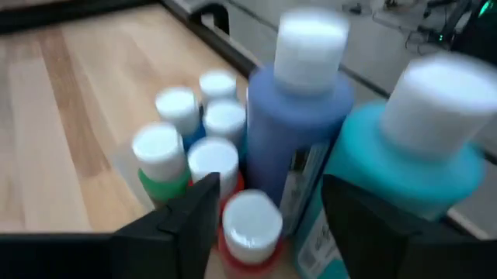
Question: To move the white cap near (252, 220) onto the spot where the teal white-capped bottle near (404, 155) is, which way and how far in camera left/right, up/down and forward/back? Use inches.
Answer: 2.0 inches right, 1.3 inches up, 1.4 inches back

Question: Would you say the white cap near (252, 220) is narrower than 1.5 inches? Yes or no?
Answer: yes

